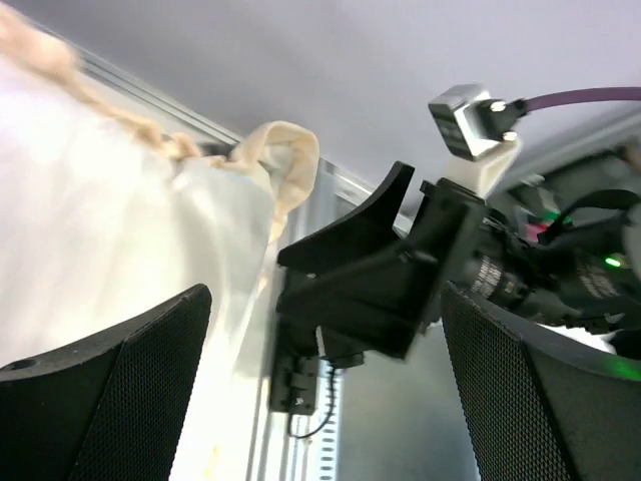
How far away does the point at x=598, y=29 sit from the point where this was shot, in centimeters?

Close to 45.7 cm.

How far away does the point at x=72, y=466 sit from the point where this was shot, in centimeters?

Close to 7.2 cm.

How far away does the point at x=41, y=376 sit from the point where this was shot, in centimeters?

Close to 6.7 cm.

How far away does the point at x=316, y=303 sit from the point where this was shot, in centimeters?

Close to 22.6 cm.

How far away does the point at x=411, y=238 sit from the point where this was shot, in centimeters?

Close to 21.7 cm.

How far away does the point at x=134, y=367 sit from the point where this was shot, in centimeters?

Close to 9.1 cm.

